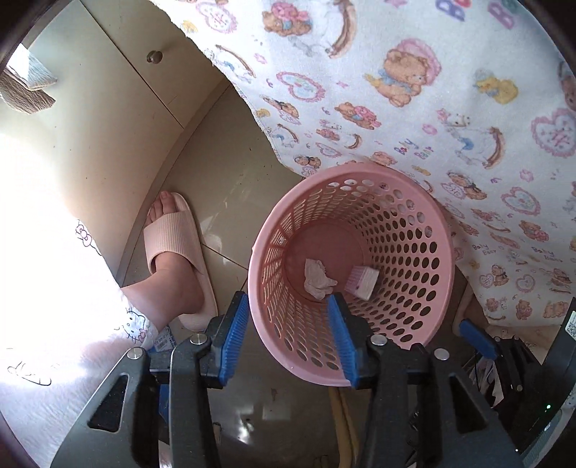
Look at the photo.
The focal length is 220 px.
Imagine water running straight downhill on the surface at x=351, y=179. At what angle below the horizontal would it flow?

about 80°

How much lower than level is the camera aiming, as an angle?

about 88°

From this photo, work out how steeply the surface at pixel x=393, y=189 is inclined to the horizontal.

about 81°

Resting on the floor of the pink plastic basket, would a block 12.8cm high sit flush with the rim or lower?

yes

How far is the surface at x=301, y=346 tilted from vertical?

about 7°

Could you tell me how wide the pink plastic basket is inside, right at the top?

about 22.2cm

